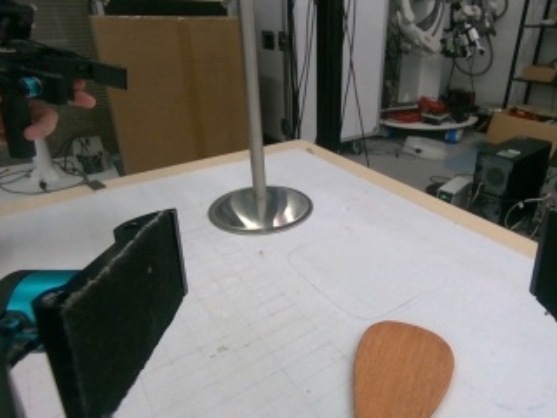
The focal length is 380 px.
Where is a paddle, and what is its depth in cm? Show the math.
Location: (404, 361)
Edge pixels: (355, 370), (451, 370)
Span in the image = 451 - 355 = 96 px
Physical span ≈ 7.4 cm
Distance from the camera = focal length * physical span / span in the image = 380 * 7.4 / 96 = 29.3 cm
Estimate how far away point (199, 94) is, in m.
1.915
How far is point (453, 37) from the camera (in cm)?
286.4
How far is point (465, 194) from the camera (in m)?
1.817
